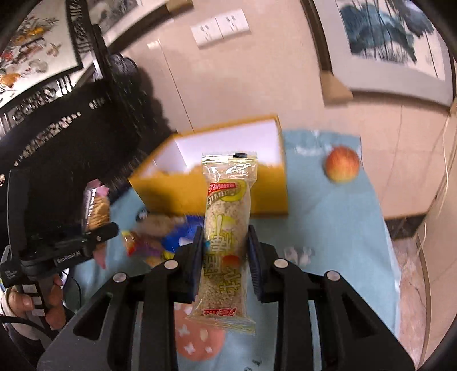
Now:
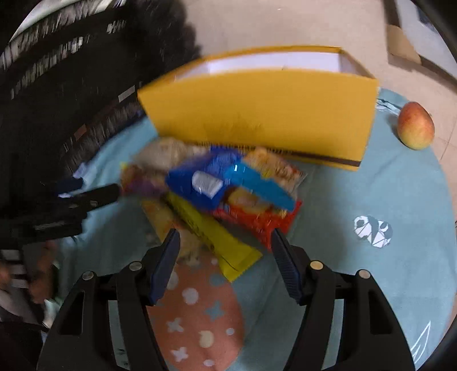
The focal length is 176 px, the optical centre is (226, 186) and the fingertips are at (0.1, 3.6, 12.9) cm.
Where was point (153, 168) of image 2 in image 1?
[149, 236]
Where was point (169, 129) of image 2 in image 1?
[155, 205]
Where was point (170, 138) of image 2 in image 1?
[158, 215]
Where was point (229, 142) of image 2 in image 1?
[199, 211]
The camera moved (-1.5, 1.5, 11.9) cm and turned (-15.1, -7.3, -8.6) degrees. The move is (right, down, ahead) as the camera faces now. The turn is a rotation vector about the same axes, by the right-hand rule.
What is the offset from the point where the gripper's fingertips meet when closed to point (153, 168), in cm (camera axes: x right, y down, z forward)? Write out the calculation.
In image 1: (149, 236)
Lens distortion: too large to triangulate
Estimated depth ≈ 22.0 cm
Right of the camera ≈ -9.8 cm
Down from the camera ≈ -2.5 cm
Offset = (right, down, depth) − fingertips = (-9.8, -2.5, 22.0) − (0.1, 3.6, 12.9) = (-9.9, -6.1, 9.1) cm
Would closing now pinch that exact spot? no
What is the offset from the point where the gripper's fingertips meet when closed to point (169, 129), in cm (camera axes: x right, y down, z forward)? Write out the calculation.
In image 1: (155, 205)
Lens distortion: too large to triangulate
Estimated depth ≈ 26.8 cm
Right of the camera ≈ -9.5 cm
Down from the camera ≈ -9.5 cm
Offset = (right, down, depth) − fingertips = (-9.5, -9.5, 26.8) − (0.1, 3.6, 12.9) = (-9.6, -13.1, 13.9) cm
Would closing now pinch that exact spot? no
